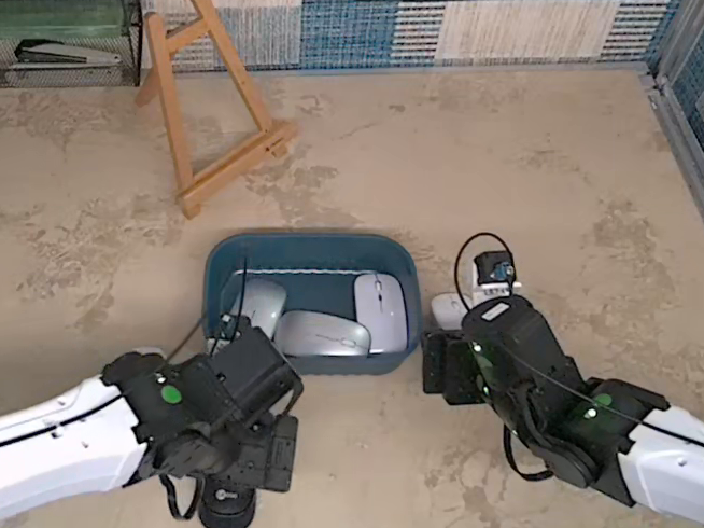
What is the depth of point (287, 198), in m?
1.091
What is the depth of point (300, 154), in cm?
113.1
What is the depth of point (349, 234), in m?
1.057
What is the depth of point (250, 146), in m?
1.080
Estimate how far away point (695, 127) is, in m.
1.204
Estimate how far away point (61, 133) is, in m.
1.166
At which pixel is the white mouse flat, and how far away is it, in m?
(379, 296), 0.961 m
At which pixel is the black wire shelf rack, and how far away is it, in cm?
(43, 3), 112.1 cm
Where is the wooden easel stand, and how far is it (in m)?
(275, 138), 1.088 m
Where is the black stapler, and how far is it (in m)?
(30, 51), 1.107 m
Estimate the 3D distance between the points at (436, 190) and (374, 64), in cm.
25.5
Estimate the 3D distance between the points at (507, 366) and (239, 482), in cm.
25.3
